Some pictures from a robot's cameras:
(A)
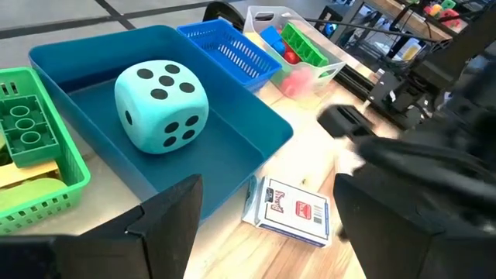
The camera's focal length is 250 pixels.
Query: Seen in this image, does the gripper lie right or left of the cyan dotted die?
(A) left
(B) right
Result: (B)
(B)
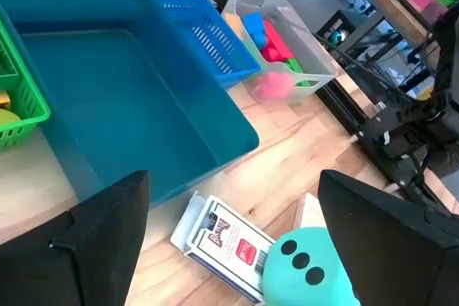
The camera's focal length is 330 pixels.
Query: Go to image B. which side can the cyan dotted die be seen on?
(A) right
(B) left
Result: (A)
